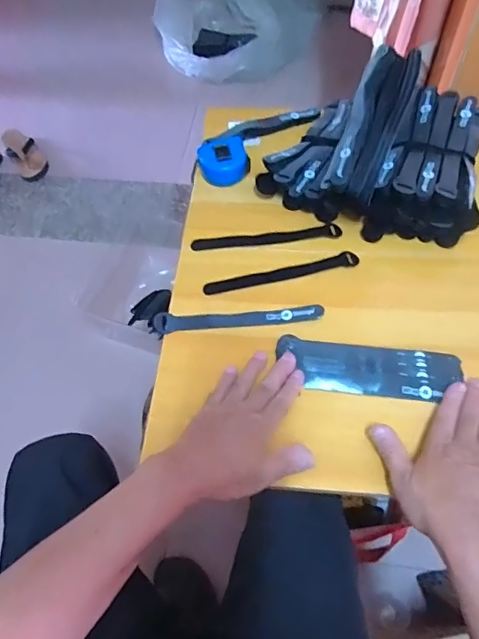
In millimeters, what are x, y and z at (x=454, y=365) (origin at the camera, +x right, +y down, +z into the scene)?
(237, 51, 520)

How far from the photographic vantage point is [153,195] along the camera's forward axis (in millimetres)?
1391

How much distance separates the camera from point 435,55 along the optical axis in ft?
2.902

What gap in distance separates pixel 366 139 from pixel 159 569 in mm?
787

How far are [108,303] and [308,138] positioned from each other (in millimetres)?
721

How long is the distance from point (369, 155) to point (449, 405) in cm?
30.3

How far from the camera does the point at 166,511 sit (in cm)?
39.7

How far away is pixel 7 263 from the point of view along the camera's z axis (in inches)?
48.92

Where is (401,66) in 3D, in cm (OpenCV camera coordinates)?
(19.7, -30.8, 57.3)

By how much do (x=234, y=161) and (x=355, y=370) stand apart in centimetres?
34.4

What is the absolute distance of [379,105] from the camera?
572 mm

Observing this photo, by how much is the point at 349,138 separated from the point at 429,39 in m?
0.449

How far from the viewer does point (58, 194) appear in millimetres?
1369

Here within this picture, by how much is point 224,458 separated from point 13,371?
0.860 meters

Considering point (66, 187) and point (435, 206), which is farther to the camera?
point (66, 187)

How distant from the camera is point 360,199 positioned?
567mm

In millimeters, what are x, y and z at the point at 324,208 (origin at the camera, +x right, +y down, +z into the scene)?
(111, -146, 618)

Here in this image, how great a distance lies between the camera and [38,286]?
1202mm

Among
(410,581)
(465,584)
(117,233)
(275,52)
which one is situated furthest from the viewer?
(275,52)

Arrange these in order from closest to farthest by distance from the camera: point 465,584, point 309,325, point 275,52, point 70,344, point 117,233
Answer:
point 465,584
point 309,325
point 70,344
point 117,233
point 275,52

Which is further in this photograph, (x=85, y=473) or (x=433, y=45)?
(x=433, y=45)

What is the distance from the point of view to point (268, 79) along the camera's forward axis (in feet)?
5.352

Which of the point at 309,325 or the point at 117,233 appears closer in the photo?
the point at 309,325
